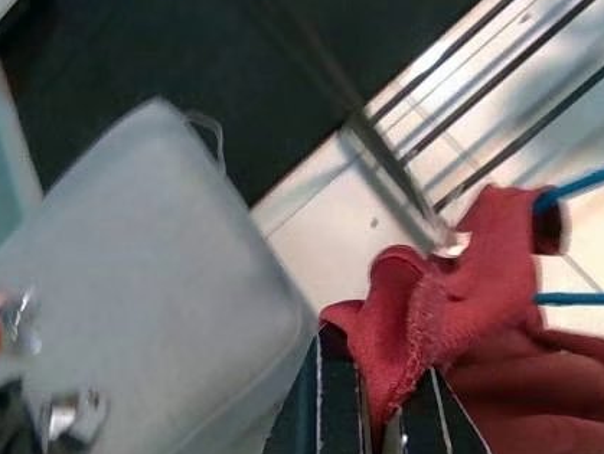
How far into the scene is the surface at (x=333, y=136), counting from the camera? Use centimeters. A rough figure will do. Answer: 128
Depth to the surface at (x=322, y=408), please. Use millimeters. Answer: 77
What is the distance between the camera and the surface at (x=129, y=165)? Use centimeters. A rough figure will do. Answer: 99
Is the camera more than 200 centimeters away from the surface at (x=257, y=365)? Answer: no
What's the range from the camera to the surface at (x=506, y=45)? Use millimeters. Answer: 1148
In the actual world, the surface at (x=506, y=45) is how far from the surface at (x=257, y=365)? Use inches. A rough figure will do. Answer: 32
